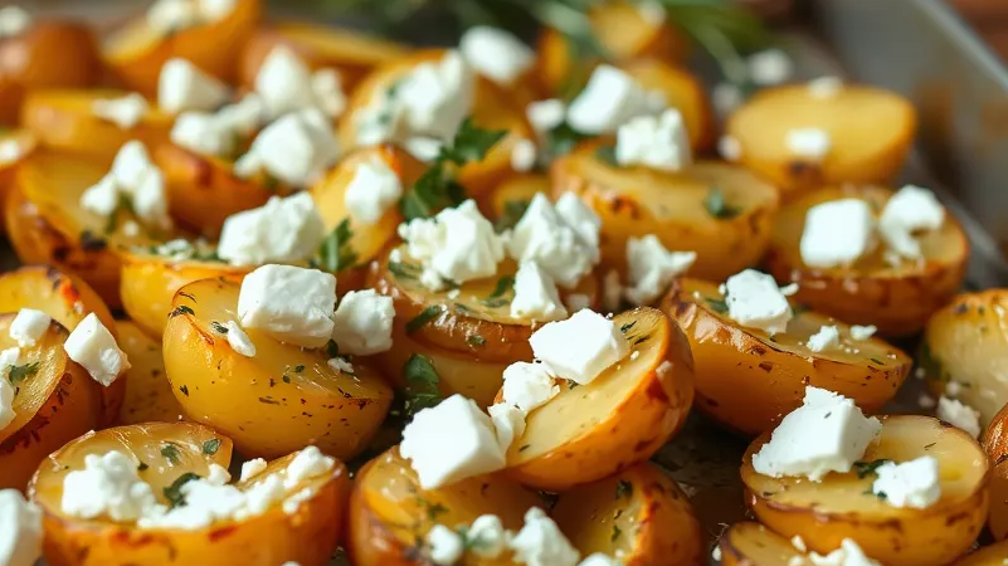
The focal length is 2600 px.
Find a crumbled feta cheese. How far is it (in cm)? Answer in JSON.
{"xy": [817, 438], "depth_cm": 46.0}
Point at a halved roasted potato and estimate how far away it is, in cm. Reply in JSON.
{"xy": [188, 543], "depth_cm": 43.7}
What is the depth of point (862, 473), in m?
0.462
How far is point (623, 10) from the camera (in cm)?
65.8
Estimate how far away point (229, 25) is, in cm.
62.6
